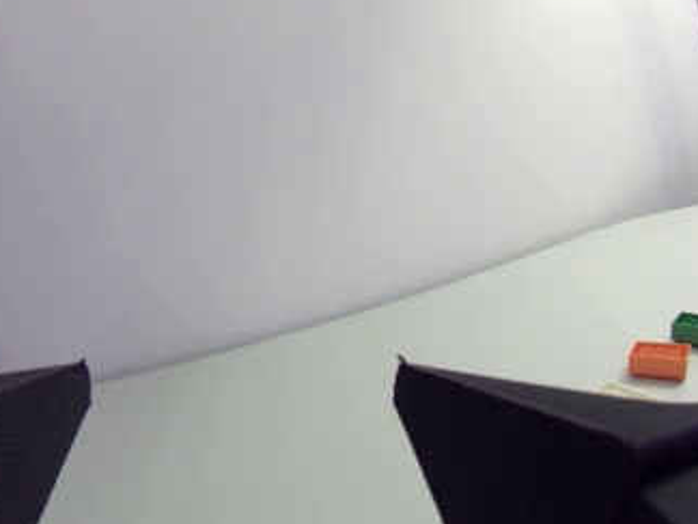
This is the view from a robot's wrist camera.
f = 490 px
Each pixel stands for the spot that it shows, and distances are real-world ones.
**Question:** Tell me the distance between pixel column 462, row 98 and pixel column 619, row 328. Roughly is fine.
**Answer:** 20 inches

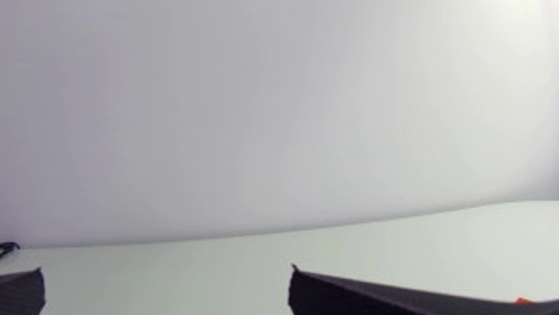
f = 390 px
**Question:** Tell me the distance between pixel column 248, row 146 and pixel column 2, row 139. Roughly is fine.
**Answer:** 20 inches

